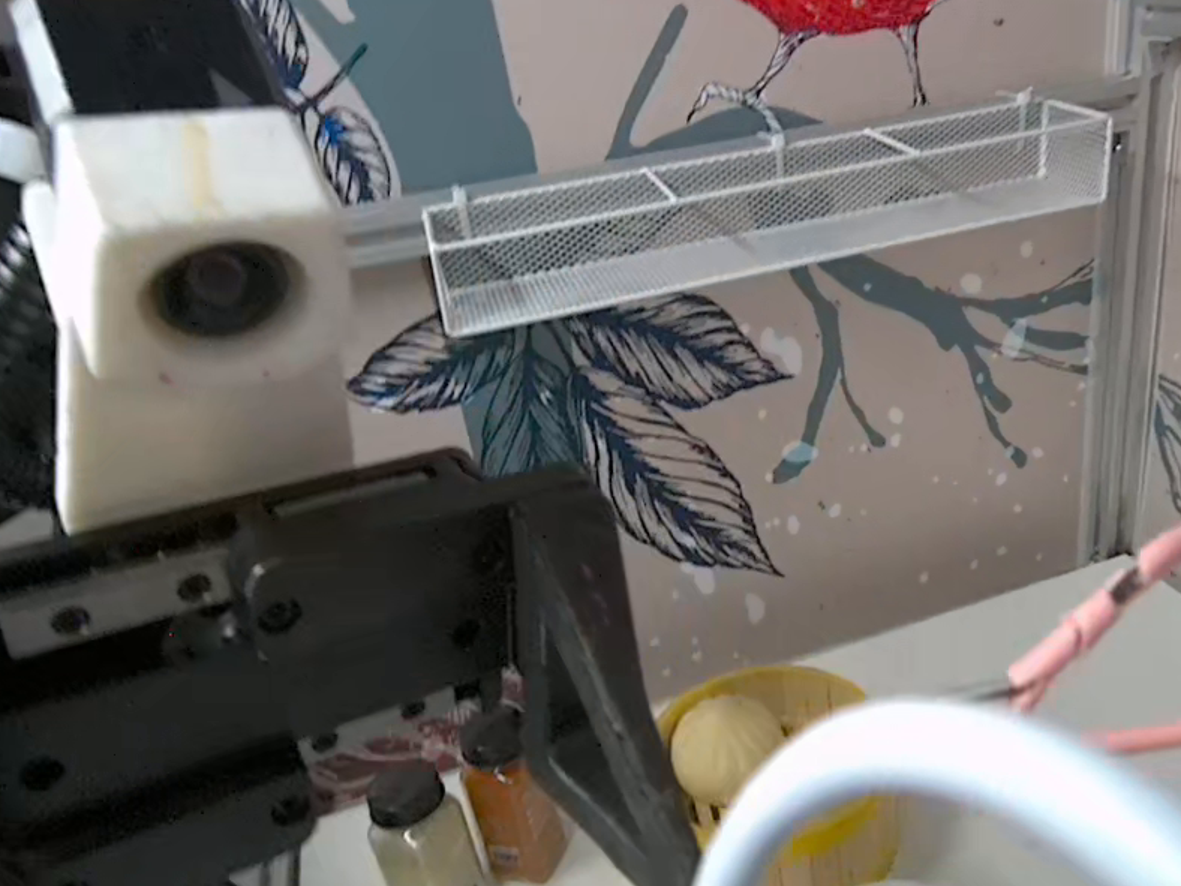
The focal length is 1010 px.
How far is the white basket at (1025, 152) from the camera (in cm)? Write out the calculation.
Real size ≈ 46.5 cm
Edges: (433, 267), (1109, 149)
Size in the image = √((1109 - 433)² + (267 - 149)²) = 686 px
Distance from the camera = focal length × real size / size in the image = 1010 × 46.5 / 686 = 68.5 cm
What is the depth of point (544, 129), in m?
0.67
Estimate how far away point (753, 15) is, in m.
0.68
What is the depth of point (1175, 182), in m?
0.79
